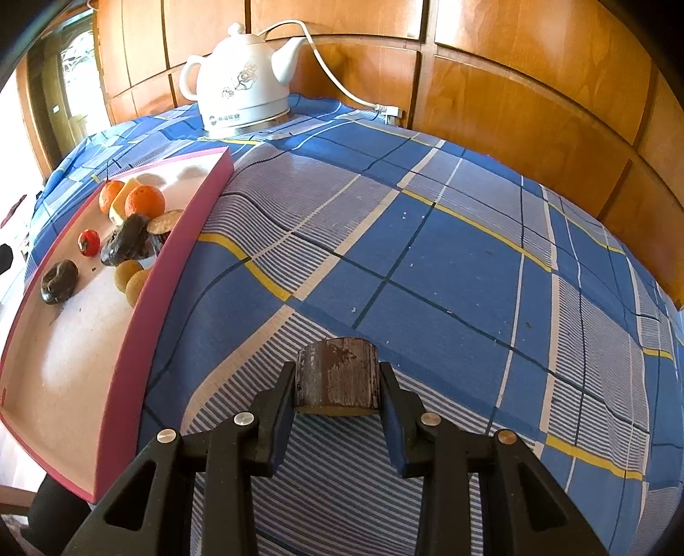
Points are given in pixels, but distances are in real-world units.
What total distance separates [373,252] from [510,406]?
0.136m

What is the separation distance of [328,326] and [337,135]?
27.5 cm

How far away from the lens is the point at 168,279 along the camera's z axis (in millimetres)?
136

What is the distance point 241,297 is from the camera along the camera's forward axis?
0.137m

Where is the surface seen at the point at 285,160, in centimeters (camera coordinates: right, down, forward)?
(-5.5, -15.0, 25.2)

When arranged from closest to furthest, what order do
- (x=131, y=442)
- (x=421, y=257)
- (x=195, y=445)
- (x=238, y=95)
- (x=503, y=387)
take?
(x=195, y=445) → (x=131, y=442) → (x=503, y=387) → (x=421, y=257) → (x=238, y=95)

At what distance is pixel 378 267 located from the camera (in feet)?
0.566

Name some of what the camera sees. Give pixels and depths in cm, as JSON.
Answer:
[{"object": "pink-rimmed white tray", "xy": [170, 252], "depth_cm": 13.7}, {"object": "white ceramic kettle", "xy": [243, 81], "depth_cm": 25.4}, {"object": "dark brown cut chunk", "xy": [337, 374], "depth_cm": 9.5}]

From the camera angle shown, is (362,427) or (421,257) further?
(421,257)

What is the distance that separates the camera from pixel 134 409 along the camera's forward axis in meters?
0.095

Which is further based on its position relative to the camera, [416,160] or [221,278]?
[416,160]

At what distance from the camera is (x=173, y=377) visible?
117mm

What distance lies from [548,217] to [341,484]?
1.142ft

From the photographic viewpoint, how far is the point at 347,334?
14.2 cm

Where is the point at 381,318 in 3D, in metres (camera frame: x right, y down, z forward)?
(0.026, 0.011, 0.150)

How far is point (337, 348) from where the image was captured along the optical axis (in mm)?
100

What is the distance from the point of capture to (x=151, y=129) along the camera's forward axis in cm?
45.2

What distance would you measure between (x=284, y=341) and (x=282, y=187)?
0.153m
